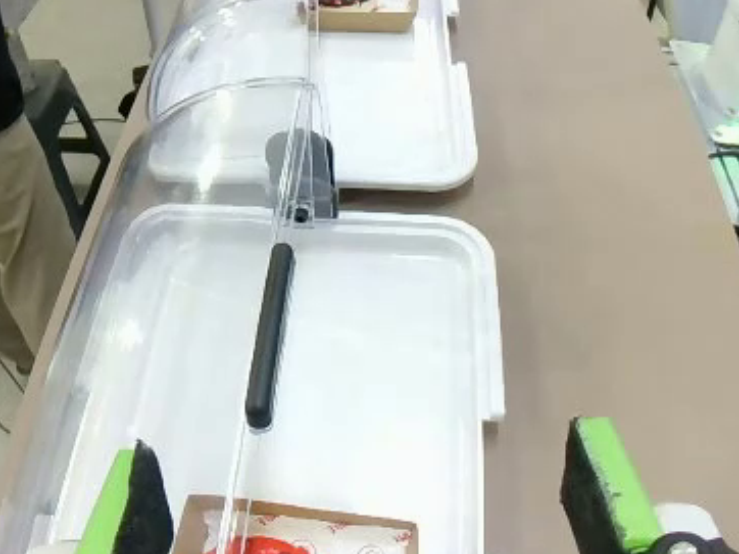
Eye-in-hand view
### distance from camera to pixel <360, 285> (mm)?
583

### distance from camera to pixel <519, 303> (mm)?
584

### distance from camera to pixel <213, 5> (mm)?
573

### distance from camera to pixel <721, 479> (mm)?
491

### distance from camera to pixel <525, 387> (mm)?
538

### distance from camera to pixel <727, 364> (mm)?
552

